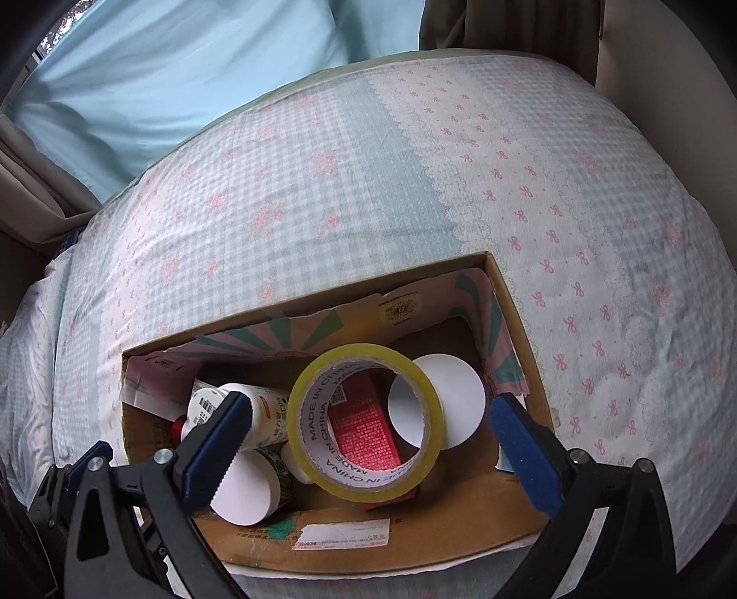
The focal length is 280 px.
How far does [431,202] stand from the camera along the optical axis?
0.28 metres

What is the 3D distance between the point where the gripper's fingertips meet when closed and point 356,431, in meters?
0.08

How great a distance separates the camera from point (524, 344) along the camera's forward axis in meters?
0.13

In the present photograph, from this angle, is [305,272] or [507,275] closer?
[507,275]

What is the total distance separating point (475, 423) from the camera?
0.571ft

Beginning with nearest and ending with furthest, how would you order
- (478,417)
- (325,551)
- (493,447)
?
(325,551), (478,417), (493,447)

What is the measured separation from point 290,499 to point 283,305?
175 mm

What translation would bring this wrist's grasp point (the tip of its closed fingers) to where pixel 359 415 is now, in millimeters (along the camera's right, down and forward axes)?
(-8, 35, 64)

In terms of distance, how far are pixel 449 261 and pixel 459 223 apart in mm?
132

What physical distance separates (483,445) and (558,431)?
7.2cm

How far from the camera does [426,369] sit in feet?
0.63

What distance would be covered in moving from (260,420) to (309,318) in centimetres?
7.9

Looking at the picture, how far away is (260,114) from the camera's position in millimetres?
411

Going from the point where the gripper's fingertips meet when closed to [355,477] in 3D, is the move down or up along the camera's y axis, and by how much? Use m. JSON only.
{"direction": "down", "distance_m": 0.067}

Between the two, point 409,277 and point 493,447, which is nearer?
point 409,277

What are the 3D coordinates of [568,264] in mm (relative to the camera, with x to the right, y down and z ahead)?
(200, -50, 229)

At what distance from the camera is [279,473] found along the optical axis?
0.20 meters

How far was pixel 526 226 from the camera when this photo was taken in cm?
24.9

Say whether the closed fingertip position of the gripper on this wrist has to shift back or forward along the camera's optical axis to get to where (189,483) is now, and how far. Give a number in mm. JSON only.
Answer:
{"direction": "back", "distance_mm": 71}

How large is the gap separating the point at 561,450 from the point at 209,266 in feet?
1.23

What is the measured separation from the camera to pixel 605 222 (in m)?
0.23

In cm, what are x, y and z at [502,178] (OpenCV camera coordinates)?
(15.1, -15.5, 26.9)

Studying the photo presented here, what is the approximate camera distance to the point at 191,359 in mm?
213

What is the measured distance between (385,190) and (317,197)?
0.08m

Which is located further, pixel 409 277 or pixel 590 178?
pixel 590 178

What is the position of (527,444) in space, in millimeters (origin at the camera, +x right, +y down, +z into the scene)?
(54, 44, 78)

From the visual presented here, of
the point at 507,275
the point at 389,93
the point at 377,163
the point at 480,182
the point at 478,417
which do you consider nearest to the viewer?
the point at 478,417
